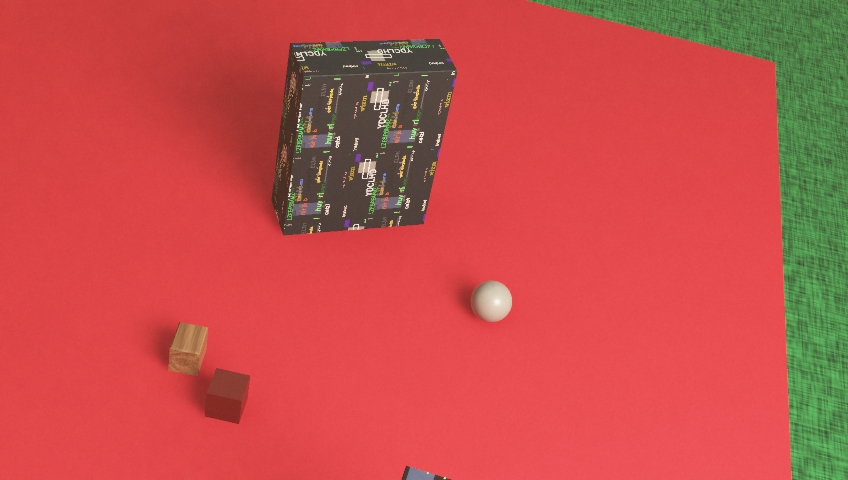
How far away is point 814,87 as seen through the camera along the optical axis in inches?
132.99

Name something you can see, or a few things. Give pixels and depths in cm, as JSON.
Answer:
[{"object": "ball", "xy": [491, 301], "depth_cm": 130.9}, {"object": "block", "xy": [188, 349], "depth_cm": 119.6}]

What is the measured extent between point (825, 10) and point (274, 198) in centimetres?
272.1

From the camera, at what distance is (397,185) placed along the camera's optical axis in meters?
1.384

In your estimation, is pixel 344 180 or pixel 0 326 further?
pixel 344 180

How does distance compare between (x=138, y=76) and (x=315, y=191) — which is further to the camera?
(x=138, y=76)

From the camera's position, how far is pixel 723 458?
125.1 cm

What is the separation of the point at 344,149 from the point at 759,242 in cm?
52.0

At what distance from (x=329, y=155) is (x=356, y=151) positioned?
2.9 cm

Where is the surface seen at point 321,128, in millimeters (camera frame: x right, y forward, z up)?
(-103, 1299, 112)

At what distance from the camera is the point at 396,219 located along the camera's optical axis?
1418mm

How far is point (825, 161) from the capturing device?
3.127m

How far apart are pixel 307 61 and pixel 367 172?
0.486 ft

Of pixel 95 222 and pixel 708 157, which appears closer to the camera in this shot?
pixel 95 222

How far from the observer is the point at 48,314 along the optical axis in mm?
1243

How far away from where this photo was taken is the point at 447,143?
1558 millimetres

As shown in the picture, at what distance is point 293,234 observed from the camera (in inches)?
54.60

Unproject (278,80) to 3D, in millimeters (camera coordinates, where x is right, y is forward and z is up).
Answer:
(-180, 1597, 197)
